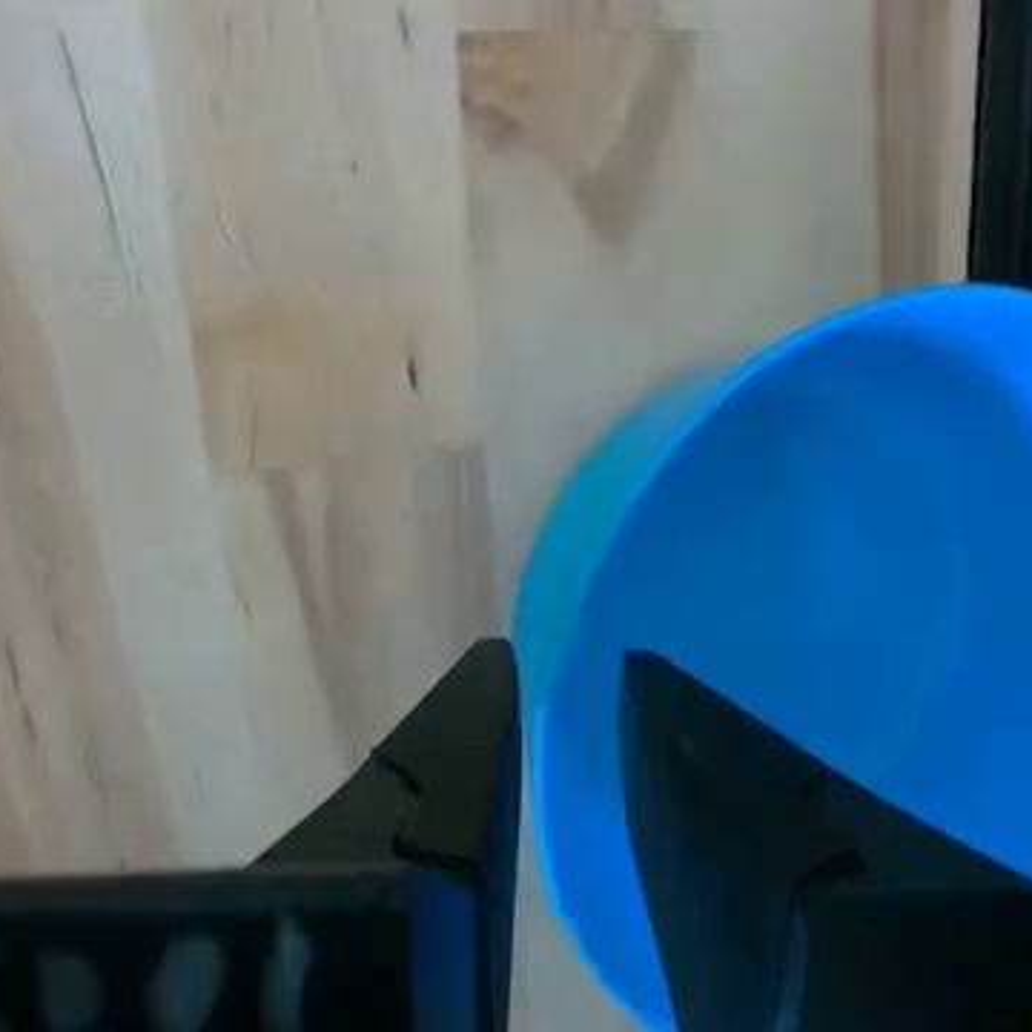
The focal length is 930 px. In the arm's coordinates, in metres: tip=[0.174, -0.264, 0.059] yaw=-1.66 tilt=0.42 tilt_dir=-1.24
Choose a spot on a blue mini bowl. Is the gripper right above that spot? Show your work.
Blue mini bowl: at (918, 574)
Spot straight below the gripper: (442, 586)
Offset right in the picture ≈ 0.089 m
Offset up in the picture ≈ -0.002 m
Picture right, in the arm's axes = (cos(yaw), sin(yaw)) = (cos(-1.66), sin(-1.66)) = (-0.089, -0.996)
Picture up, in the arm's axes = (-sin(yaw), cos(yaw)) = (0.996, -0.089)
Move = offset right × picture right + offset up × picture up = 0.089 × (-0.089, -0.996) + (-0.002) × (0.996, -0.089) = (-0.010, -0.088) m
Goal = tip + move = (0.174, -0.264) + (-0.010, -0.088) = (0.164, -0.352) m
Distance to move = √((-0.010)² + (-0.088)²) = 0.089 m
Lined up (within 0.02 m)? 0.089 ≥ 0.02, so no
